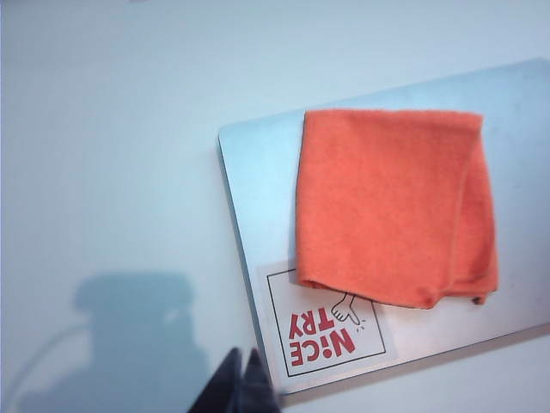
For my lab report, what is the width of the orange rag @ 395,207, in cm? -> Maybe 15.6 cm.
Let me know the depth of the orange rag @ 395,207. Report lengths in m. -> Estimated at 0.310 m.
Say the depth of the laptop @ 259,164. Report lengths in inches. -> Looks like 13.3 in.
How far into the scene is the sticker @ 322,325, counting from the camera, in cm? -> 30.0 cm.
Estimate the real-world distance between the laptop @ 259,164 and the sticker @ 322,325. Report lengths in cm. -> Estimated: 14.3 cm.
